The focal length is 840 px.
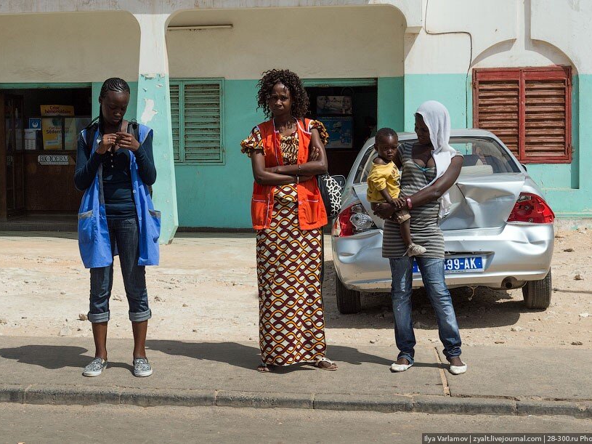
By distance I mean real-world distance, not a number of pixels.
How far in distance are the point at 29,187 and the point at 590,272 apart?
10.4 meters

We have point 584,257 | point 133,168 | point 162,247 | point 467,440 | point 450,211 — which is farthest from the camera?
point 162,247

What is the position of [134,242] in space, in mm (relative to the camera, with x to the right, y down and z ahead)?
(-1012, 128, 5260)

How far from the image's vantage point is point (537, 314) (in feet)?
23.9

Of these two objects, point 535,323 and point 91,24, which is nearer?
point 535,323

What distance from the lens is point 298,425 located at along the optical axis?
15.2 feet

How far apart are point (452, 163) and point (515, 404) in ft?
4.95

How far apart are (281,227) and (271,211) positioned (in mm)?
121

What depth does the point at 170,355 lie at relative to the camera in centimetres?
592

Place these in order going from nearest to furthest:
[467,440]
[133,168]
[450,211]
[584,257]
1. [467,440]
2. [133,168]
3. [450,211]
4. [584,257]

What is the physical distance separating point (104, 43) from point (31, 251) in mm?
4090

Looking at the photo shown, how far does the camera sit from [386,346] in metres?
6.11

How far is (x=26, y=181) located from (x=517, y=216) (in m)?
11.1

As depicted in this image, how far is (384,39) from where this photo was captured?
43.3 feet

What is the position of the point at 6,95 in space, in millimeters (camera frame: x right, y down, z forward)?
(-5035, -2201, 14603)

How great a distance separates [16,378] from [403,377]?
96.4 inches

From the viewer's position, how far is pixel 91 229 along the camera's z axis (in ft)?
16.9

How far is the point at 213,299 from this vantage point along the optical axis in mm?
8335

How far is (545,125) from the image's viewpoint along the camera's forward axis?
12.8 m

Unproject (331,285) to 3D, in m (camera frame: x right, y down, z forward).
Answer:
(0.38, 0.67, 8.89)

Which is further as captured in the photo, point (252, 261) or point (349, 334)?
point (252, 261)

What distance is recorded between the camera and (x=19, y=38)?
45.6 feet

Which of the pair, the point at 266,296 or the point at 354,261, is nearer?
the point at 266,296
